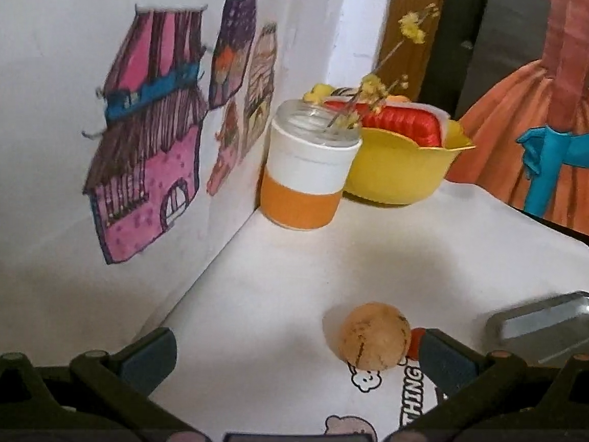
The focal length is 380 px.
How broad is the tan fruit at (375, 341)? Reply in plain English.
Just about 1.8 inches.

What's farther from the viewpoint: the tan fruit at (375, 341) or the metal tray at (564, 325)? Reply in plain English.
The metal tray is farther.

So how far away from us is the white tabletop at (397, 243) in this picture? Reply in plain English.
Somewhere near 15.1 inches.

